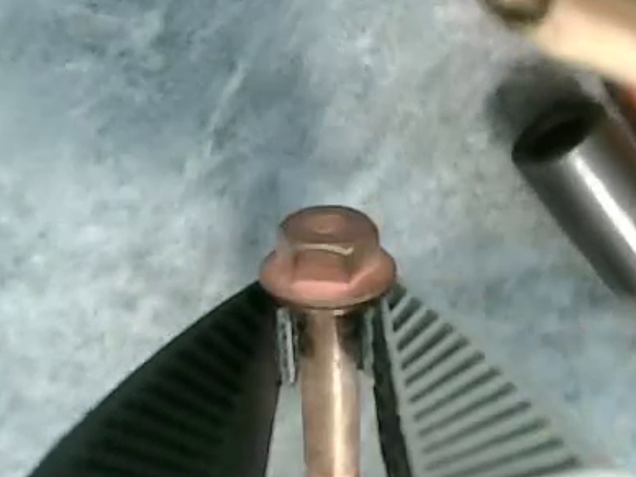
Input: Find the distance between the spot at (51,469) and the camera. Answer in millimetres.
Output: About 85 millimetres from the camera.
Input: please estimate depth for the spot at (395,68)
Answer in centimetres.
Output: It's roughly 13 centimetres from the lens.
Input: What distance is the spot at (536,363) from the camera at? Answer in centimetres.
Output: Depth: 15 centimetres.
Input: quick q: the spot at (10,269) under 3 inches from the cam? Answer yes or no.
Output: No
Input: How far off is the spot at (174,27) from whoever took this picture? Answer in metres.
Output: The camera is 0.12 metres from the spot at (174,27).
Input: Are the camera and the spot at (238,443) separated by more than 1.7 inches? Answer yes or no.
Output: Yes
